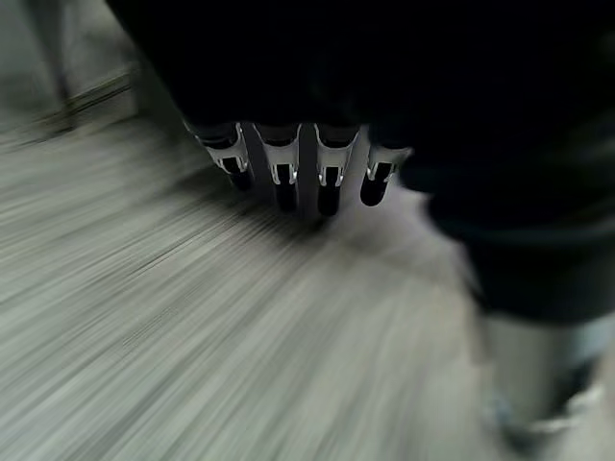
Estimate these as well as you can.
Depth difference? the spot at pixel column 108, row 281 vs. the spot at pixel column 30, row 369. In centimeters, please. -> About 16.6 centimetres further away.
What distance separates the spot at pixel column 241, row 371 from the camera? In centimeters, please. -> Somewhere near 65.0 centimetres.
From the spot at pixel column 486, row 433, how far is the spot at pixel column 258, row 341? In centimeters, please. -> Looks like 53.8 centimetres.
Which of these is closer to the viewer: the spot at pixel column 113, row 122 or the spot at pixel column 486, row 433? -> The spot at pixel column 486, row 433 is closer.
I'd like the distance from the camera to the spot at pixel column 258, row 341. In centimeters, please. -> It's roughly 70.8 centimetres from the lens.
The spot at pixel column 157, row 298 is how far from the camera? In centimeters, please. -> About 73.6 centimetres.
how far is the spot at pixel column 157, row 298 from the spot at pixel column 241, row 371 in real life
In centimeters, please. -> roughly 28.2 centimetres
